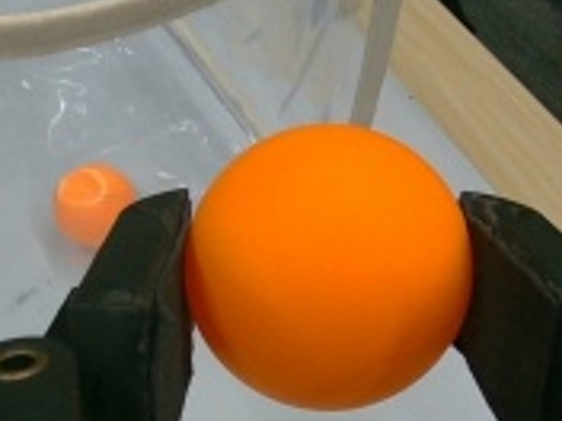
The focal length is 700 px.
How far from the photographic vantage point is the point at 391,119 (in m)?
0.425

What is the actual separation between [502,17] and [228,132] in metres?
1.255

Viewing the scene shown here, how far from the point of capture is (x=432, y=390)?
33.1cm

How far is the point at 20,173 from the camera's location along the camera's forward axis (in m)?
0.366

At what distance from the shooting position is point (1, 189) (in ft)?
1.175

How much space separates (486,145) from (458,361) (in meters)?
0.167

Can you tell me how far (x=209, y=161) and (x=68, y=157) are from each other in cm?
7.6

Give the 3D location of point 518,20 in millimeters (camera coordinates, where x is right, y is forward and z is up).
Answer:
(508, 1491, 407)

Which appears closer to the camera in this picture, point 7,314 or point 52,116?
point 7,314

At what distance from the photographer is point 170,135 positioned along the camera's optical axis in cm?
39.4

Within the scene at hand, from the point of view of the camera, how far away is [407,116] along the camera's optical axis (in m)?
0.427

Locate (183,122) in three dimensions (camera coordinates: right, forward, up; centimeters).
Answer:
(-5.6, 40.0, 5.1)

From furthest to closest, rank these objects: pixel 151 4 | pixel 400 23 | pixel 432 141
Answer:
pixel 400 23
pixel 432 141
pixel 151 4

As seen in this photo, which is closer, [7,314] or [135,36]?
[7,314]

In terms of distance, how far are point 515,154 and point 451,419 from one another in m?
0.197

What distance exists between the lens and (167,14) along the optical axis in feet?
0.504

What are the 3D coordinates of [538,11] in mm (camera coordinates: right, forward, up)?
(559, 1516, 435)

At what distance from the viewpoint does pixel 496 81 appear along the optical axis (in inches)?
19.12

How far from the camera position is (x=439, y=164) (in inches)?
16.17

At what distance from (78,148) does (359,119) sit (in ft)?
0.538

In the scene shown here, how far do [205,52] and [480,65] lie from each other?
7.81 inches

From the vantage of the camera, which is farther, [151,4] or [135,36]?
[135,36]

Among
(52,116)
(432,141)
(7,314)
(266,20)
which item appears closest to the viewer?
(7,314)
